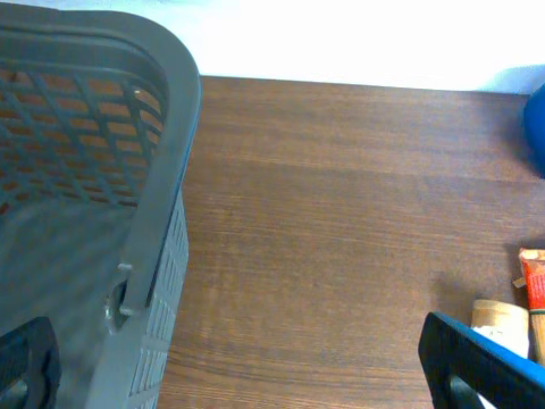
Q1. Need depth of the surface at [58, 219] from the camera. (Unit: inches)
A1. Around 16.4 inches.

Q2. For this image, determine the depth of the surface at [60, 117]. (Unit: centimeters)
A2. It's about 28.6 centimeters away.

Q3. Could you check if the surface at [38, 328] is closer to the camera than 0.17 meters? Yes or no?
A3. Yes

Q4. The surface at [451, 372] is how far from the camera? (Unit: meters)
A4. About 0.082 meters from the camera.

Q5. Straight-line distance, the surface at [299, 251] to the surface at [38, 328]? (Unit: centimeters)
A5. My estimate is 38.4 centimeters.

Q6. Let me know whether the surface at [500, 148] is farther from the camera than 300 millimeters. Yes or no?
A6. Yes

